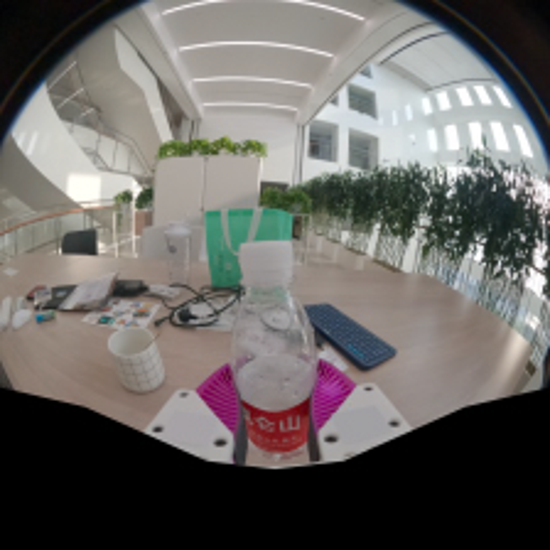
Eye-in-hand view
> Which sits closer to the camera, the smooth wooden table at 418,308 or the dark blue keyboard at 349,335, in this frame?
The dark blue keyboard is the nearer one.
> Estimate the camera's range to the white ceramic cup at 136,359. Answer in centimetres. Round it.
I'd estimate 23 cm.
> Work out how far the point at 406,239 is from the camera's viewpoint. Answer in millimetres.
Its depth is about 2436 mm.
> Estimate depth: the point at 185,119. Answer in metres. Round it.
5.16 m, roughly.
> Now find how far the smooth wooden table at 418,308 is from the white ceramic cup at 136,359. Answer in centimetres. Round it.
84 cm
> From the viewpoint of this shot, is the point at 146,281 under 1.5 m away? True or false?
true
